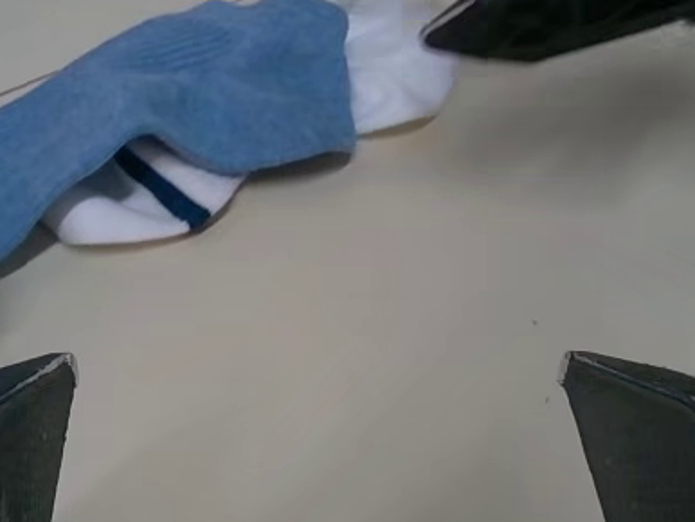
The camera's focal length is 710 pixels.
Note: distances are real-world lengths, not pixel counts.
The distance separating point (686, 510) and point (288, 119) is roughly 190 mm.
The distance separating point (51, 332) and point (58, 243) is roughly 37 mm.
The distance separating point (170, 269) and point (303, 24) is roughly 124 mm.
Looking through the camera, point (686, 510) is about 76 mm away.
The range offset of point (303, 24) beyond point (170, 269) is 74 mm.
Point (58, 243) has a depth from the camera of 209 mm.
